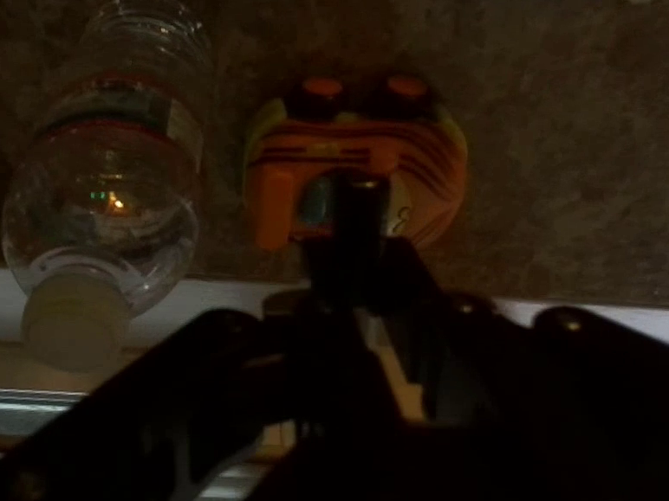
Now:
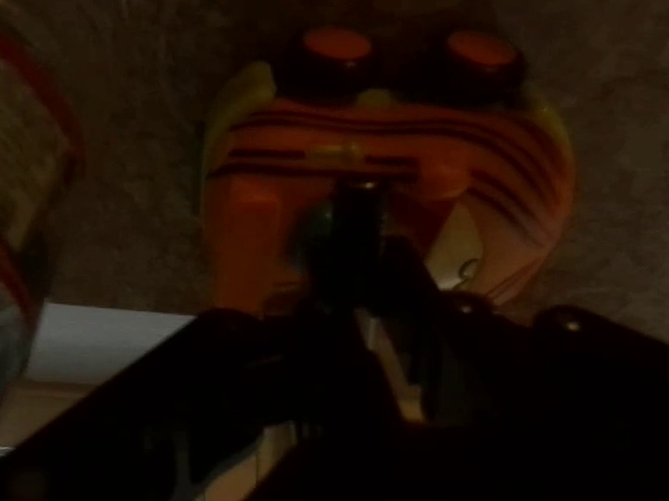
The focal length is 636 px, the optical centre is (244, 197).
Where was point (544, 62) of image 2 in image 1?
[450, 93]
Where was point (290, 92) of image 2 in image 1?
[295, 115]
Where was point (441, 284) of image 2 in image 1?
[389, 223]
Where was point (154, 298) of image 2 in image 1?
[207, 263]
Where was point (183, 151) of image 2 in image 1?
[228, 157]
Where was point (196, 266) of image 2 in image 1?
[236, 237]
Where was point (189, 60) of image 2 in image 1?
[233, 99]
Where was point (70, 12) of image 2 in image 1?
[191, 78]
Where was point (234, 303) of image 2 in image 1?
[267, 244]
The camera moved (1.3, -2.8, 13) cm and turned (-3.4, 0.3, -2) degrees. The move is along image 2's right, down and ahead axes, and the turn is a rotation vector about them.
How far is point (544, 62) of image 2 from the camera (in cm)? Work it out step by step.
In image 1: (450, 93)
Lens distortion: small
Without the rotation = (450, 93) rotated by (3.4, -0.3, 2) degrees = (453, 61)
Parallax in x = 453 − 544 = -91 px
Pixels from centre = 453 − 244 = 209 px
Depth = (focal length × move right − pixels from centre × move ahead) / parallax = (636 × 1.3 − 209 × 13) / (-91) = (826.8 − 2717) / (-91) = -1890.2 / (-91) = 20.8 cm
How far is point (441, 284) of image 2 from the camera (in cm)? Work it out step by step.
In image 1: (389, 223)
Lens distortion: small
Without the rotation = (389, 223) rotated by (3.4, -0.3, 2) degrees = (385, 190)
Parallax in y = 190 − 284 = -94 px
Pixels from centre = 190 − 197 = -7 px
Depth = (focal length × move down − pixels from centre × move ahead) / parallax = (636 × (-2.8) − (-7) × 13) / (-94) = (-1780.8 − (-91)) / (-94) = -1689.8 / (-94) = 18.0 cm
